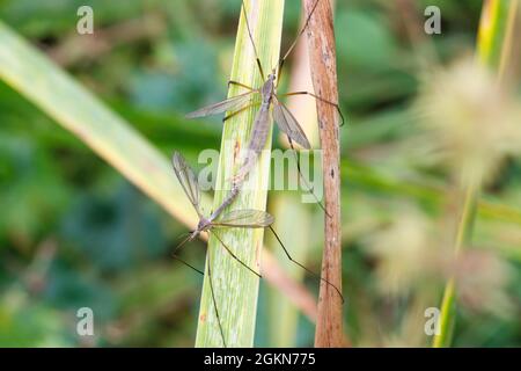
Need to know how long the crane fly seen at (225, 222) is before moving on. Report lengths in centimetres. 4.7cm
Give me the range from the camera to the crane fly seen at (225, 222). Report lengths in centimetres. 23.6cm
